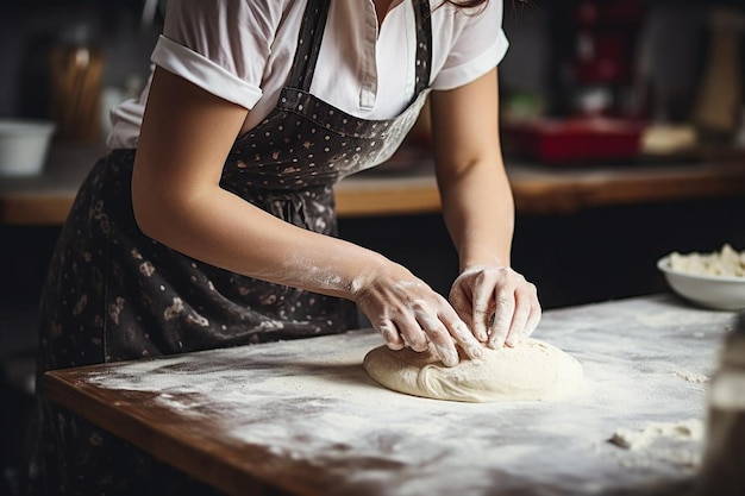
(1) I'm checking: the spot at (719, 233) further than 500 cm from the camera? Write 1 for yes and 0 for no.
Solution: 0
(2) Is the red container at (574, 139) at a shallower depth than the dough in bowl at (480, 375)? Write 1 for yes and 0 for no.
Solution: 0
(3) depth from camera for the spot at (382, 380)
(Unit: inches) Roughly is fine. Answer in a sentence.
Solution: The depth of the spot at (382, 380) is 76 in.
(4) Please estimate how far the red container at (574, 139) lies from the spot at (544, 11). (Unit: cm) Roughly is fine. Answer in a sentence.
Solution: The 3D distance between the red container at (574, 139) and the spot at (544, 11) comes to 83 cm.
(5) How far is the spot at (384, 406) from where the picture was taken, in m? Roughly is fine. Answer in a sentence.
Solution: The camera sees the spot at (384, 406) at a depth of 1.85 m.
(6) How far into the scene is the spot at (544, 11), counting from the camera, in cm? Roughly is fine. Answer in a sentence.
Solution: The camera sees the spot at (544, 11) at a depth of 425 cm.
